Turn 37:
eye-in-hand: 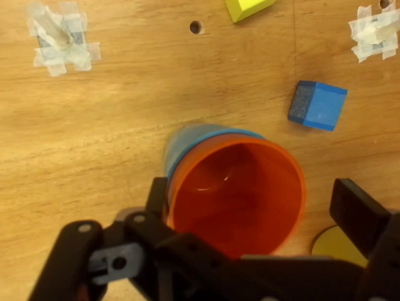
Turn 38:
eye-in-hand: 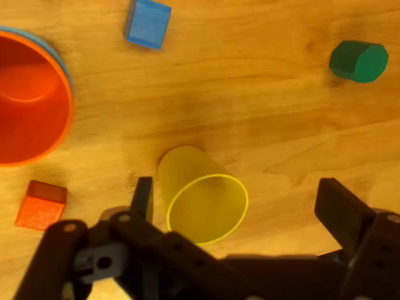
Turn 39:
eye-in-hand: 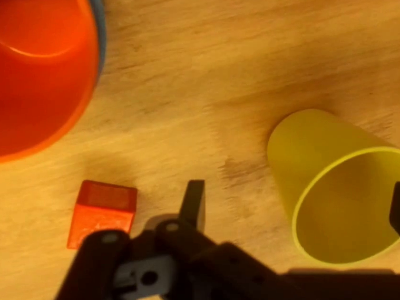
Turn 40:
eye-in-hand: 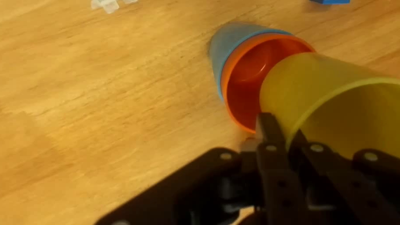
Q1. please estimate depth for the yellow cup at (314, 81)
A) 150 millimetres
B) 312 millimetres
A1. A) 150 millimetres

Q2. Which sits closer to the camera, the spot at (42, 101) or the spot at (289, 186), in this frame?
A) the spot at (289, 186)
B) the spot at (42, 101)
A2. A) the spot at (289, 186)

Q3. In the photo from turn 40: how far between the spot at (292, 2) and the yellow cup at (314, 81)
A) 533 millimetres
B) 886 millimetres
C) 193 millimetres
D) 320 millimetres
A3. C) 193 millimetres

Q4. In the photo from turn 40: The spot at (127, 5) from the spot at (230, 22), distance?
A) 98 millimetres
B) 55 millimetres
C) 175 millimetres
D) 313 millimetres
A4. A) 98 millimetres

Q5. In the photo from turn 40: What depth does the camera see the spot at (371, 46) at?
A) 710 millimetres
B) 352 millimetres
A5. B) 352 millimetres

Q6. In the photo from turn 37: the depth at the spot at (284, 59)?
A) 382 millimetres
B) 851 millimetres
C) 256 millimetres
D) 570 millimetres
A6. C) 256 millimetres

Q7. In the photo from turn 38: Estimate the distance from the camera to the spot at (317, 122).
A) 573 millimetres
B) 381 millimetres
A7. B) 381 millimetres

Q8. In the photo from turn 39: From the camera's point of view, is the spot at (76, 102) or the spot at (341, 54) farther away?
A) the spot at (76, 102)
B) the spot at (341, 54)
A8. B) the spot at (341, 54)

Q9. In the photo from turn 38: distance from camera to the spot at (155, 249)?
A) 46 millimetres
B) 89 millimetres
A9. B) 89 millimetres

